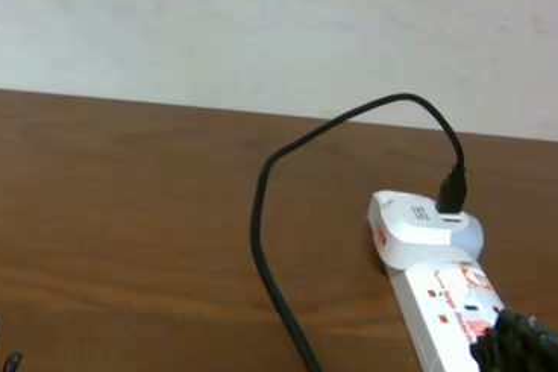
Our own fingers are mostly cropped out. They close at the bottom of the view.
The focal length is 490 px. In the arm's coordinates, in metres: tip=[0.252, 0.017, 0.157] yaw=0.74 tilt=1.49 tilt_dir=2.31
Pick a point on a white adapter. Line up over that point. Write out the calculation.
White adapter: pixel (426, 240)
Going straight down, the gripper lands: below the image
Gap right in the image ≈ 0.138 m
Gap up in the image ≈ 0.204 m
Image right, in the arm's axes = (cos(yaw), sin(yaw)) = (cos(0.74), sin(0.74)) = (0.738, 0.674)
Image up, in the arm's axes = (-sin(yaw), cos(yaw)) = (-0.674, 0.738)
Move = gap right × image right + gap up × image up = 0.138 × (0.738, 0.674) + 0.204 × (-0.674, 0.738) = (-0.036, 0.244) m
New position = tip + move = (0.252, 0.017) + (-0.036, 0.244) = (0.216, 0.261) m
Length of the move = √((-0.036)² + 0.244²) = 0.247 m
Lined up to begin with (within 0.02 m)? 0.247 ≥ 0.02, so no
